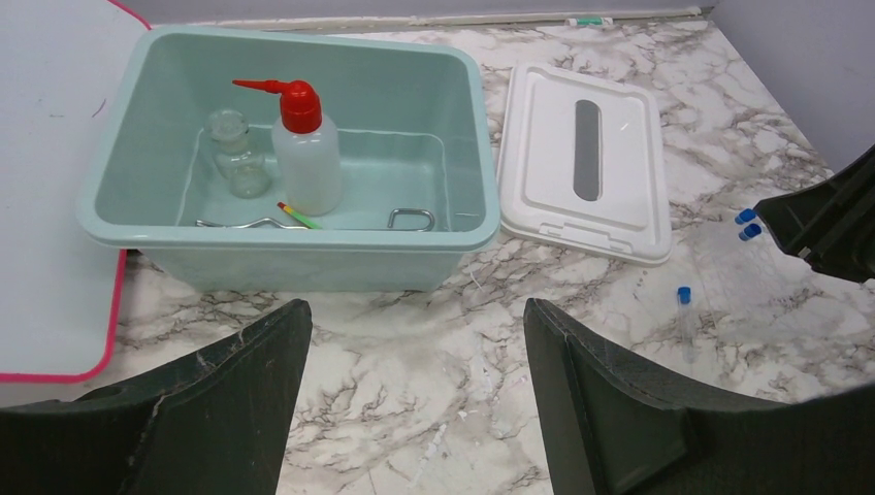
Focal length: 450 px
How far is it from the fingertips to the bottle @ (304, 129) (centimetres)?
28.3 cm

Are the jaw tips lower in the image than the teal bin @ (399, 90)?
yes

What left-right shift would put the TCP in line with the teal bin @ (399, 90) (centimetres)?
3.2 cm to the left

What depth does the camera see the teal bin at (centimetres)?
44.3 cm

